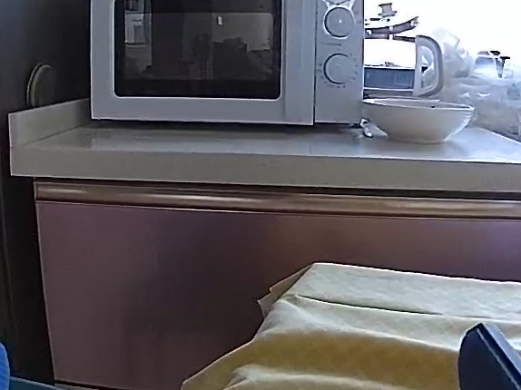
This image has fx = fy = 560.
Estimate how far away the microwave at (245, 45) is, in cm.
91.8
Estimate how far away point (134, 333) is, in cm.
76.1
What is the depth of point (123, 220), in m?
0.730
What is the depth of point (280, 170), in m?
0.697
